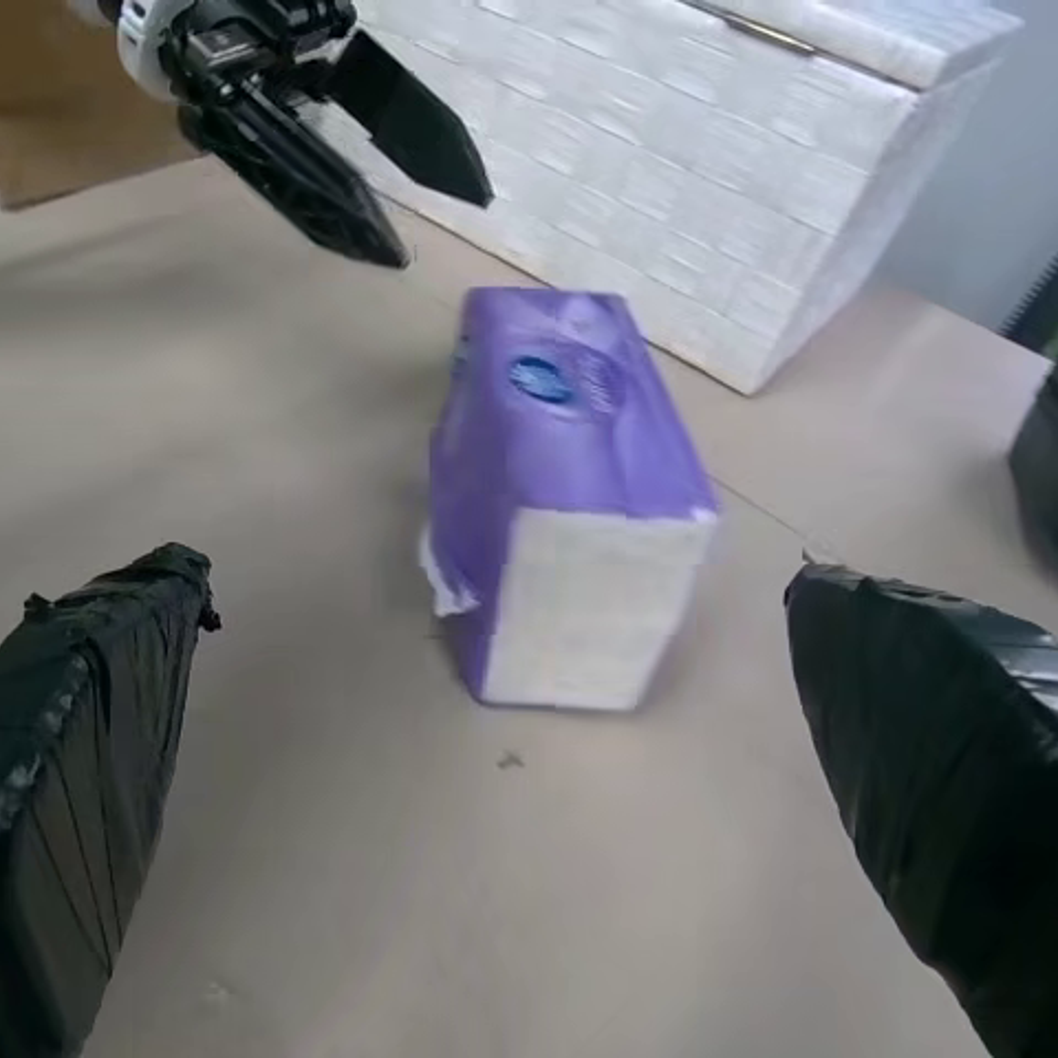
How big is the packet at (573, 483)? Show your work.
True span ≈ 14.4 cm
Edge pixels: (549, 706), (594, 294)
Span in pixels = √((594 - 549)² + (706 - 294)²) = 414 px
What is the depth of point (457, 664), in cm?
28.9
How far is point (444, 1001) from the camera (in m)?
0.207
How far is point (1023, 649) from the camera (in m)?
0.070
